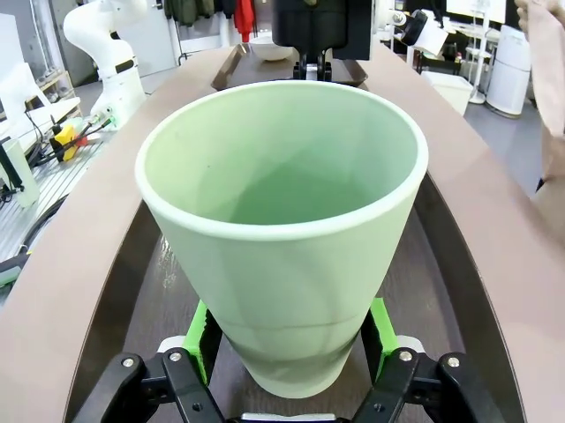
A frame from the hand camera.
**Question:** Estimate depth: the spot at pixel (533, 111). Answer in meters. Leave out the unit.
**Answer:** 2.495

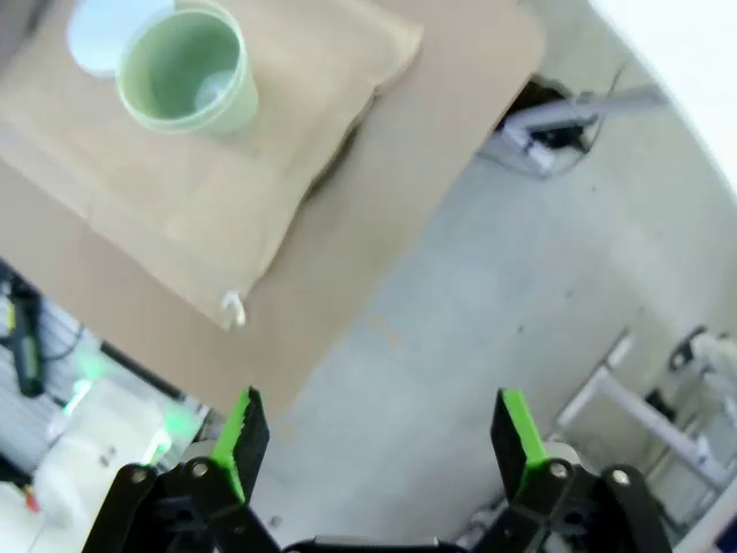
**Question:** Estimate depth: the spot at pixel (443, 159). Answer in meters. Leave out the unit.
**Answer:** 0.411

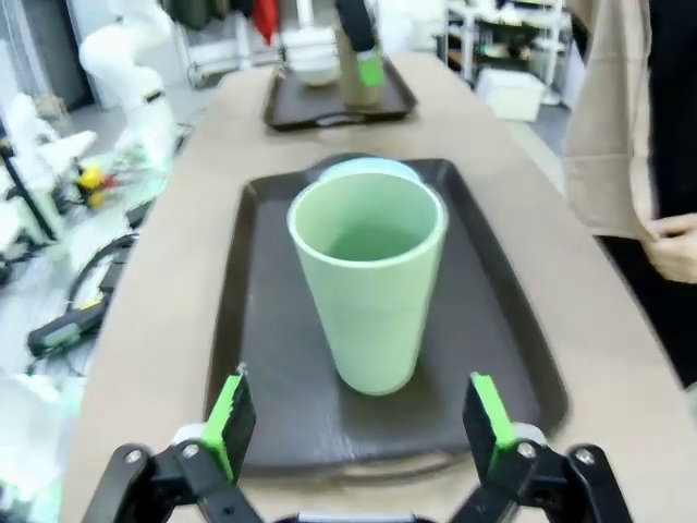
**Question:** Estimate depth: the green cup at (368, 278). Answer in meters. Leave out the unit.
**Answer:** 0.202

